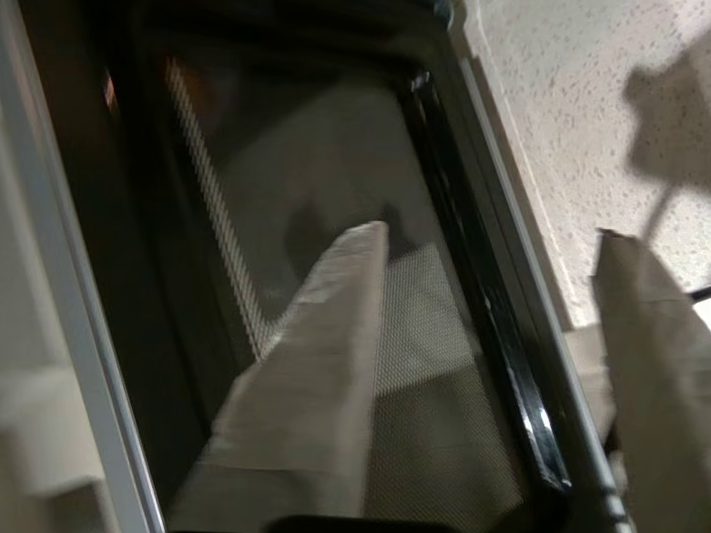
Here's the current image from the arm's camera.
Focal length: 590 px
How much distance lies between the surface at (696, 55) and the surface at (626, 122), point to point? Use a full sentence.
From the surface at (696, 55) to the surface at (626, 122) it is 49 mm.

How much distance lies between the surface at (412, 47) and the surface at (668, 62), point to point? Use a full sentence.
From the surface at (412, 47) to the surface at (668, 62) it is 152 mm.

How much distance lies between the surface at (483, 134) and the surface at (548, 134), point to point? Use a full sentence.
From the surface at (483, 134) to the surface at (548, 134) it is 44 mm.

